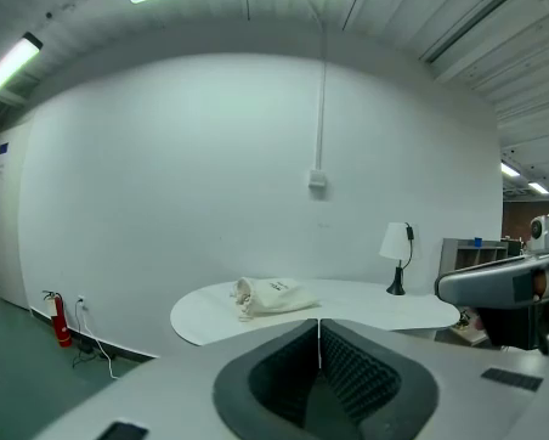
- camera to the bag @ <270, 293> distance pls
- 26.3 inches
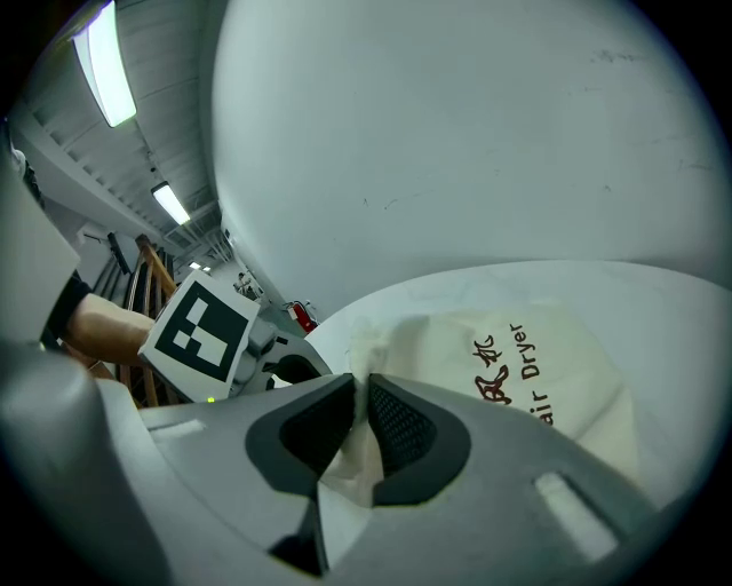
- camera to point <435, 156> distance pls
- 10.4 inches
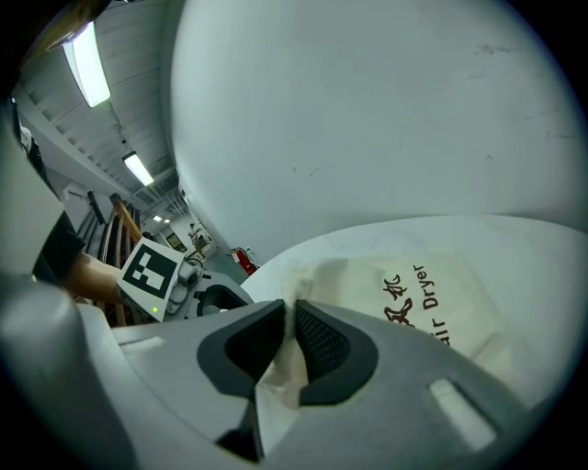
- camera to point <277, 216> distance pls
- 28.2 inches
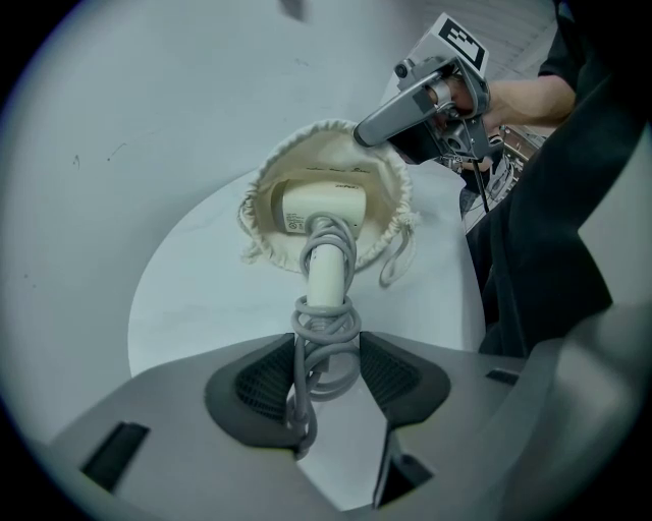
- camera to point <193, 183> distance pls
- 10.3 inches
